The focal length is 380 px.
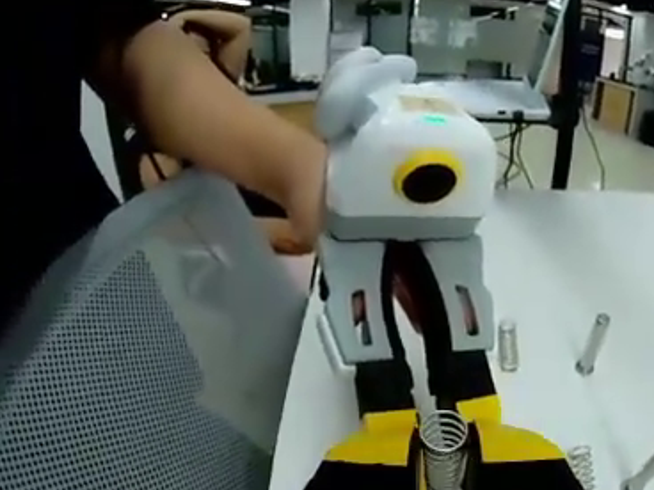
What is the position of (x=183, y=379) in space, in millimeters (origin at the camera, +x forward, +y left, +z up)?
(240, 105, -89)

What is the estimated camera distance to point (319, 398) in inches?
11.03

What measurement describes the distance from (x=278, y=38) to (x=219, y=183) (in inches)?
230.81

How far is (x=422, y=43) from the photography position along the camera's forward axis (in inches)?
192.07

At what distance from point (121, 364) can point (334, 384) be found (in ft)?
0.549

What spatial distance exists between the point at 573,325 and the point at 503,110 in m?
0.320

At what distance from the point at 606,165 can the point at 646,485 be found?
3747mm

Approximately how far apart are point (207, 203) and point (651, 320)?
444 mm

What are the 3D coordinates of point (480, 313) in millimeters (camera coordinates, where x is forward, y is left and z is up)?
(168, -73, -33)

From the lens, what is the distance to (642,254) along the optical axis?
36.8 centimetres

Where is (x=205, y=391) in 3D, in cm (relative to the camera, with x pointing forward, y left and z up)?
(24.8, 9.3, -10.1)

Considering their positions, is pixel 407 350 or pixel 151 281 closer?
pixel 151 281

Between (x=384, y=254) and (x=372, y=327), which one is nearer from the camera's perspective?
(x=372, y=327)

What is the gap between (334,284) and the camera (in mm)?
175

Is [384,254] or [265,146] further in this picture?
[265,146]

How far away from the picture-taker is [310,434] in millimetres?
251

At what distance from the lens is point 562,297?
1.087 ft

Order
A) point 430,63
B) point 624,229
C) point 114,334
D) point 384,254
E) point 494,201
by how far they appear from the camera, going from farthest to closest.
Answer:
point 430,63 → point 494,201 → point 624,229 → point 114,334 → point 384,254

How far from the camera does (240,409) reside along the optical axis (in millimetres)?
264

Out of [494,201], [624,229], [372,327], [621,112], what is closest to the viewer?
[372,327]

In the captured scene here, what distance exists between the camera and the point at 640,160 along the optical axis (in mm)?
2929

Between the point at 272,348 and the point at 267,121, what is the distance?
0.188 m

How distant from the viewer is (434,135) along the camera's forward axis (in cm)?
14.2
